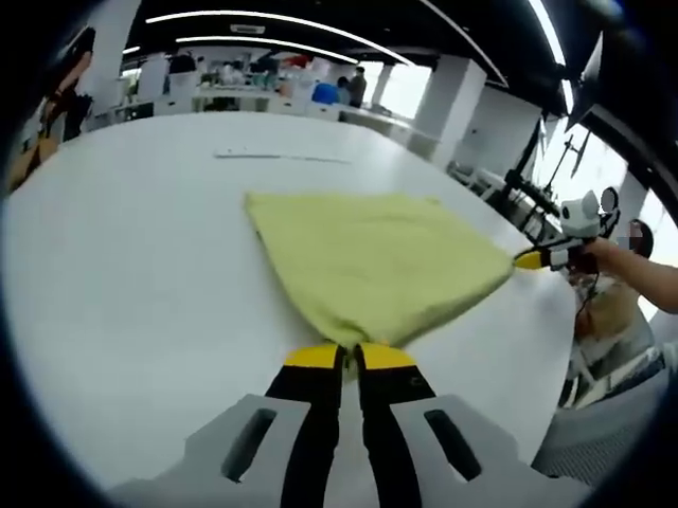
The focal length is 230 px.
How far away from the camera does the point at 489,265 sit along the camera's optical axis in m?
0.285

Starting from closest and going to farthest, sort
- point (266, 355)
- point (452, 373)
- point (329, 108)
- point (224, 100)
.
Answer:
point (266, 355)
point (452, 373)
point (329, 108)
point (224, 100)

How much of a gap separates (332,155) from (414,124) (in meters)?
4.330

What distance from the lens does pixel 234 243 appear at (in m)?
0.194

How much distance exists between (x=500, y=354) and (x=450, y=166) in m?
3.520

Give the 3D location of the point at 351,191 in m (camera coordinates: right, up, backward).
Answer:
(0.004, 0.096, -0.357)

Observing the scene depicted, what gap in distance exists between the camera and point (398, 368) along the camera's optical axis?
0.273 ft

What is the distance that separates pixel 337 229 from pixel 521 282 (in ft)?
1.064

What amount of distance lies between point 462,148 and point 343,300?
16.025 ft

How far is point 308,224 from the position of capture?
23.3 centimetres

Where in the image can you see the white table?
(127, 265)

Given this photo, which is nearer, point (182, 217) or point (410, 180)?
point (182, 217)

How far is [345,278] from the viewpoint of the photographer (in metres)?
0.177

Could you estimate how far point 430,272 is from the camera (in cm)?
22.2

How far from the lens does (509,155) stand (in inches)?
124.39

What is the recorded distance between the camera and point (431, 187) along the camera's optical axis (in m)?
0.524

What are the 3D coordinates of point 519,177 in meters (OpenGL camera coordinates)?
(0.647, 0.275, -0.638)

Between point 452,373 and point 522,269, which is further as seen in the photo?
point 522,269
